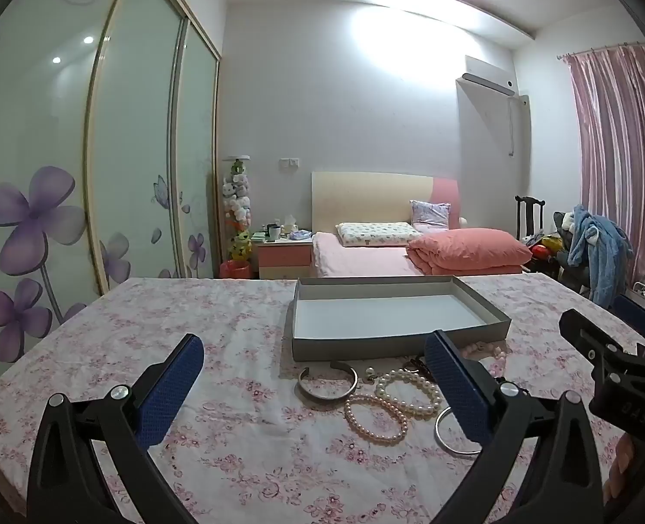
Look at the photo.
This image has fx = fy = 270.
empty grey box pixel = 396,345
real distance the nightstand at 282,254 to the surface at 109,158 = 151.3 cm
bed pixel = 401,254
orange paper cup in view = no
